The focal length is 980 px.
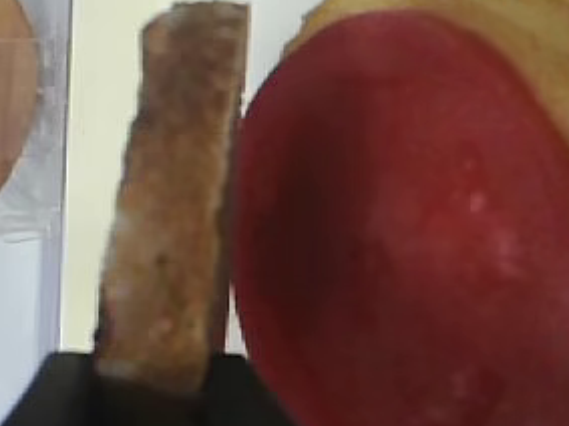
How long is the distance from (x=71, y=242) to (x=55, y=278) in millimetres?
73

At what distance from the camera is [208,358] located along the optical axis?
4.32 inches

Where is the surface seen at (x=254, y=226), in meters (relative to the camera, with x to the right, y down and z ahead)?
(-0.006, 0.002, 0.188)

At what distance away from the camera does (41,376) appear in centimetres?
10.6

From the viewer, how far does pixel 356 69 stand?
161mm

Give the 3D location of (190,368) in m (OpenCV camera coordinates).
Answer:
(-0.010, 0.017, 0.107)

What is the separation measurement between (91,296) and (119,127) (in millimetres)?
49

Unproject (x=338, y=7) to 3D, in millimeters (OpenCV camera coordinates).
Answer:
(9, -35, 171)

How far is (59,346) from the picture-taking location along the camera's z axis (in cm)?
28.3

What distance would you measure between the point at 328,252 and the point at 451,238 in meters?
0.028

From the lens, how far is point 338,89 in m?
0.165

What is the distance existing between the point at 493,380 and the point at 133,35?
142mm

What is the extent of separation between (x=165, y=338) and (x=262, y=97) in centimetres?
8.4

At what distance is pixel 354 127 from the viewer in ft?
0.534

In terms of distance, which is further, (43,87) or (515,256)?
(43,87)

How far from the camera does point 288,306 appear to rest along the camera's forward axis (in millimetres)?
182

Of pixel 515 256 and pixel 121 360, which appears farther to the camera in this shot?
pixel 515 256

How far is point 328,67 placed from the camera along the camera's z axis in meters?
0.166

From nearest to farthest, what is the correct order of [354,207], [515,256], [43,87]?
[515,256] → [354,207] → [43,87]

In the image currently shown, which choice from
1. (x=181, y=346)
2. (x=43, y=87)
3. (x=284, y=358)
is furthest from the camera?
(x=43, y=87)

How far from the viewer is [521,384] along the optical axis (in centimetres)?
14.4

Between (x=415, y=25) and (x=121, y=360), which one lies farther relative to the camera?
(x=415, y=25)

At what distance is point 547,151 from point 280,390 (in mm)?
74
